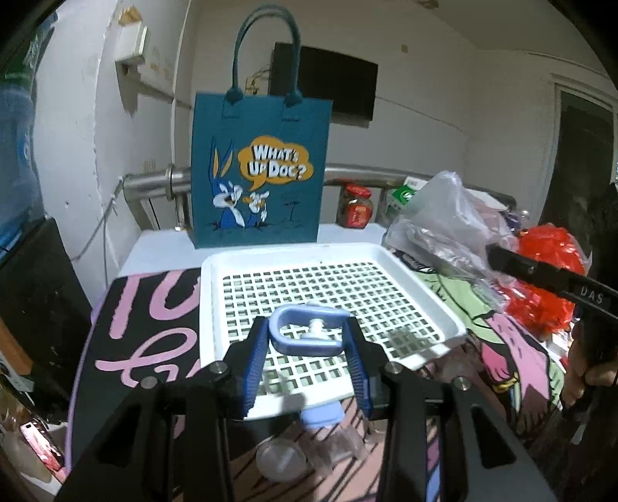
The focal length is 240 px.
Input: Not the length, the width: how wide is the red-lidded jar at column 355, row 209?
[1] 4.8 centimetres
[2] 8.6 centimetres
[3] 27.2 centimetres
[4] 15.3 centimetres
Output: [2]
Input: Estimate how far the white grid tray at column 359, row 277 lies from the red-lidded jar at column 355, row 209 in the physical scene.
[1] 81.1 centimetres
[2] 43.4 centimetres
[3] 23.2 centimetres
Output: [3]
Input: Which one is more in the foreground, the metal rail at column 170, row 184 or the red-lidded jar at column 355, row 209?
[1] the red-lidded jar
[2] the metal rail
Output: [2]
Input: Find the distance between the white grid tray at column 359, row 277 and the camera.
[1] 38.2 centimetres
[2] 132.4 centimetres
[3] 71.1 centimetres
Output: [1]
